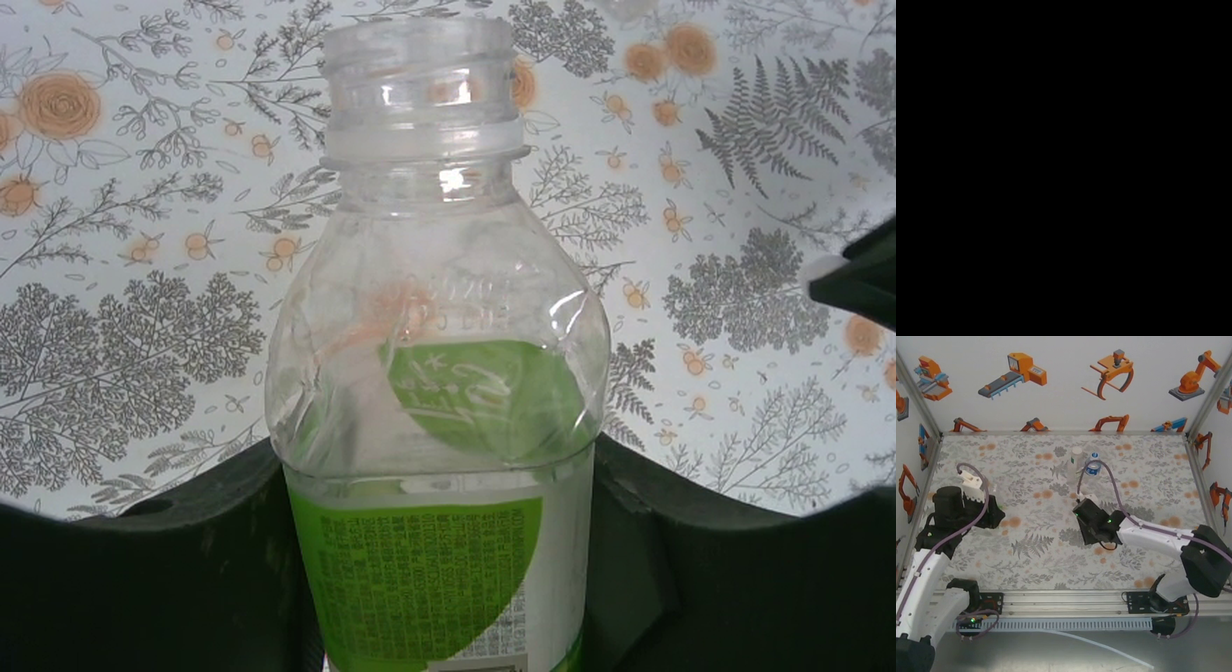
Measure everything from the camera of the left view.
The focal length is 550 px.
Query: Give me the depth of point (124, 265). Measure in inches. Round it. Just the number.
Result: 12
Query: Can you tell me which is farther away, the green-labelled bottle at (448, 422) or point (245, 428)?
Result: point (245, 428)
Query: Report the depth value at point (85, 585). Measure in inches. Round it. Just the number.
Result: 2
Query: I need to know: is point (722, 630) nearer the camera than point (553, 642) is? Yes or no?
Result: yes
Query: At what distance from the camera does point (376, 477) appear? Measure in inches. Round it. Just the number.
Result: 3
